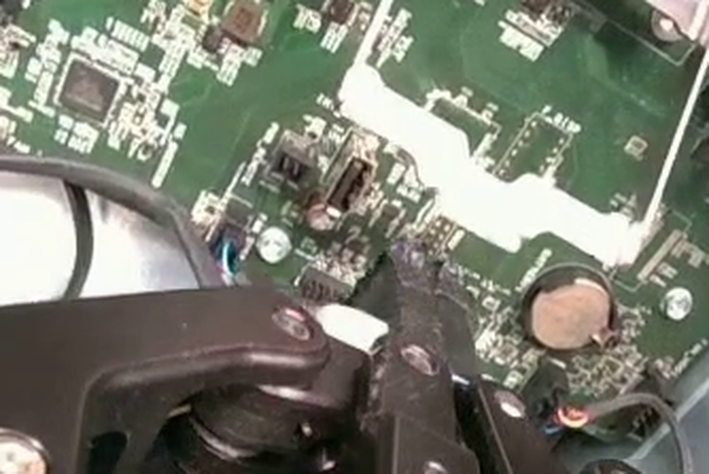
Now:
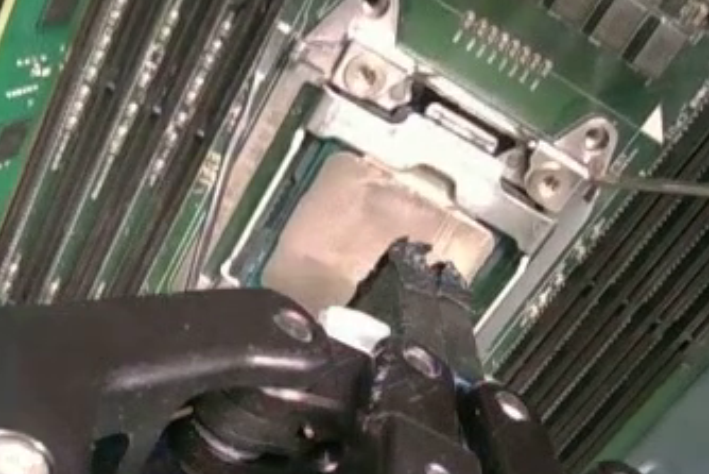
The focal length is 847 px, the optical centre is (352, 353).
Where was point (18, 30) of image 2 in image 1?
out of view
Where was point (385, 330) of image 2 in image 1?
moved
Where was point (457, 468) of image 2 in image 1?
on the gripper
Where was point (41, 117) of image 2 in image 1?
out of view
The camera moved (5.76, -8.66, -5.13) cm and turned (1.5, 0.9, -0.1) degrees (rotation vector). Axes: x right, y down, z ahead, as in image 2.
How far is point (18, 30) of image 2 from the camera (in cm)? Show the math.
In image 1: out of view, so can't triangulate
Depth by eye ≈ 14.4 cm
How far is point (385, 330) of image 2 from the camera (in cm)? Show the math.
In image 1: it moved, so can't triangulate
Depth by eye ≈ 13.6 cm
